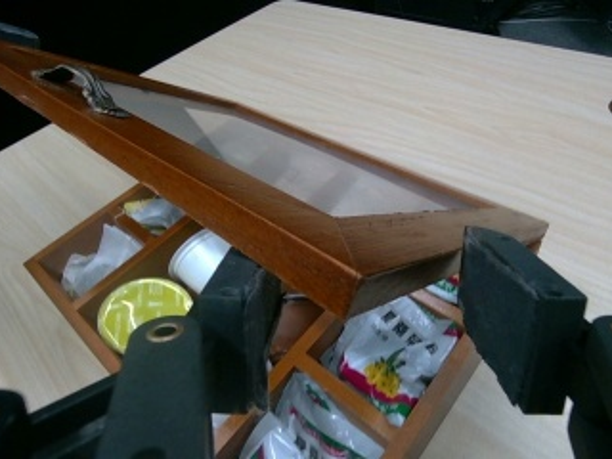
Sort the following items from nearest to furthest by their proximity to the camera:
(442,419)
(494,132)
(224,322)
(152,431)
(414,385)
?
1. (152,431)
2. (224,322)
3. (414,385)
4. (442,419)
5. (494,132)

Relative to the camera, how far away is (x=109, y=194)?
40.9 centimetres

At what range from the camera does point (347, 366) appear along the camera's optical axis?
0.205m

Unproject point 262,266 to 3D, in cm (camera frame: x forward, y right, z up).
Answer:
(8.1, -0.8, -0.7)

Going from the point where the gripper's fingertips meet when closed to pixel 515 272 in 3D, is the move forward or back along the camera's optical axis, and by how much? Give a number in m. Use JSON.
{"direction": "back", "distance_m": 0.038}

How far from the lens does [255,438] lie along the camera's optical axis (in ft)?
0.589

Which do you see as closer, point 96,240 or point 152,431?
point 152,431

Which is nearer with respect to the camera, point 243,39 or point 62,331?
point 62,331

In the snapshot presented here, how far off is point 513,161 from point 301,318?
23.1 cm

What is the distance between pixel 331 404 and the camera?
190mm

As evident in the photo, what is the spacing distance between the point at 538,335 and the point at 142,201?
0.300 metres

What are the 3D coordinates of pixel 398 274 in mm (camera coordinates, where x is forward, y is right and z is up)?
(78, 18, -9)

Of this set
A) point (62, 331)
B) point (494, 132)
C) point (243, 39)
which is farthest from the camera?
point (243, 39)

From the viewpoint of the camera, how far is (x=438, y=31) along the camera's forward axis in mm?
512

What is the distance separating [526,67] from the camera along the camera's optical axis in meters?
0.423

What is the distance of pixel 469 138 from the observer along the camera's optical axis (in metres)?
0.364

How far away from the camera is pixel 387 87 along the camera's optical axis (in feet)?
1.461

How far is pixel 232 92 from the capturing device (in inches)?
19.53

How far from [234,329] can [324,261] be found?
0.063 ft

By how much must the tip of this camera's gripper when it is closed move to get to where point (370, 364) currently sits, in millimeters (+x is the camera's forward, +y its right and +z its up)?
(90, 15, -58)

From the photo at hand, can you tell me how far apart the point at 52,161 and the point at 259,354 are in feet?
1.572

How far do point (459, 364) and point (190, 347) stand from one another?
0.153m

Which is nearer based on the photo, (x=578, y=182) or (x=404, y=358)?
(x=404, y=358)

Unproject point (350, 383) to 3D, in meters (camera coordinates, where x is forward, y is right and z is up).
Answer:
(0.200, 0.022, -0.075)

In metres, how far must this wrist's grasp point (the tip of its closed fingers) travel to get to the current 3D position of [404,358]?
0.107

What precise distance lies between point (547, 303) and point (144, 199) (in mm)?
305

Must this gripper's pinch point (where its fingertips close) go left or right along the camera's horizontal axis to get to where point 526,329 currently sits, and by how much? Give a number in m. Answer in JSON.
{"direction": "right", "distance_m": 0.021}
